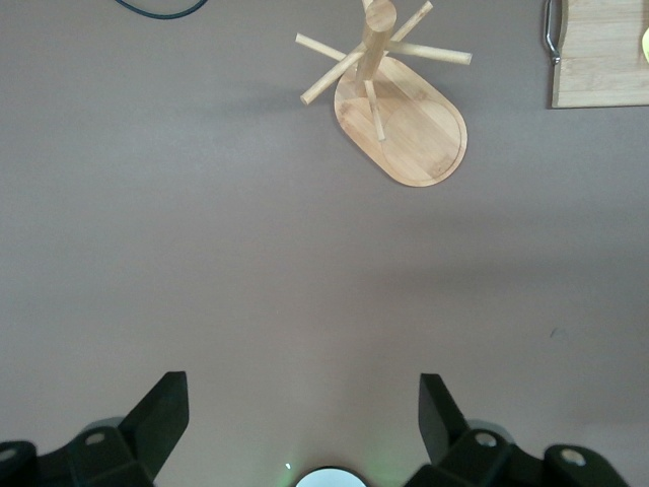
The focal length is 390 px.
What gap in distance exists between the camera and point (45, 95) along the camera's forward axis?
1.970ft

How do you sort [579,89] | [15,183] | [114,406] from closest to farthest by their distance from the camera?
[579,89], [15,183], [114,406]

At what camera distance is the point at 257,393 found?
690mm

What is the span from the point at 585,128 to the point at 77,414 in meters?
0.980

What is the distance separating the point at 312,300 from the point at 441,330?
22.1 cm

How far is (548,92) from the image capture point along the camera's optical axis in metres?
0.581

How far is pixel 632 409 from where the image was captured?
26.51 inches

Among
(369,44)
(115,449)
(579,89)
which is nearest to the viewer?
(115,449)

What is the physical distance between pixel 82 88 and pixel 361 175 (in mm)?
448

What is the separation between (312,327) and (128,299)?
0.316 metres

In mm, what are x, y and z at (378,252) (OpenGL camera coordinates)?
(82, -7, -635)

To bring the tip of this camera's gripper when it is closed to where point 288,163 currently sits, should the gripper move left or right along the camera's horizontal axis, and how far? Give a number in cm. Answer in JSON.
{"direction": "left", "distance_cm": 5.1}

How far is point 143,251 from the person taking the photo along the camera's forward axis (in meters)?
0.645

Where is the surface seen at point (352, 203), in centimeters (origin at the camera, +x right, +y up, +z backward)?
(3.9, 7.0, -62.1)

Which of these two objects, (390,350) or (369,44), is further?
(390,350)

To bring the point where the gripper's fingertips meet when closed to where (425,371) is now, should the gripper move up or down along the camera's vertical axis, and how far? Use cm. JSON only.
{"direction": "down", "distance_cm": 15.0}

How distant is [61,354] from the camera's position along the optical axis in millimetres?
685

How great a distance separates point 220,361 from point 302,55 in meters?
0.515

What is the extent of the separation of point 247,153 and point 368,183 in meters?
0.193

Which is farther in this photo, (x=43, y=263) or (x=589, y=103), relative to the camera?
(x=43, y=263)

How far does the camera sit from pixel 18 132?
2.007ft

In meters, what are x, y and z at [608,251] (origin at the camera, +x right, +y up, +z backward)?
(0.450, -0.005, -0.624)

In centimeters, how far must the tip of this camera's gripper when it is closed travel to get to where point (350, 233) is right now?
47.6

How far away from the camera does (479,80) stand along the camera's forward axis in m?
0.581

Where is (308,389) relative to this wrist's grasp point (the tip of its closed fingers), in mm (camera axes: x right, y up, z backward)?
(-23, -184, -521)

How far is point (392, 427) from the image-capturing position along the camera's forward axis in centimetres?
69.6

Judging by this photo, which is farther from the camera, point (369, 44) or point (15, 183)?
point (15, 183)
